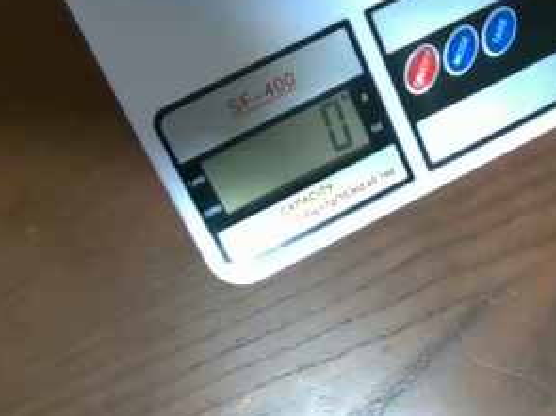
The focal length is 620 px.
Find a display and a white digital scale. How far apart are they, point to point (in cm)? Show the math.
Display: pixel (319, 138), depth ~ 19.4 cm
White digital scale: pixel (340, 53), depth ~ 18.9 cm
Offset in the image plane ~ 2.6 cm
Depth offset = 19.4 - 18.9 = 0.5 cm
Straight-line distance = sqrt(offset in the image plane**2 + depth offset**2) = sqrt(2.6**2 + 0.5**2) = 2.6 cm
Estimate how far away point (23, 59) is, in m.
0.196
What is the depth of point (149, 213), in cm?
20.7
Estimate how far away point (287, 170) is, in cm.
19.4
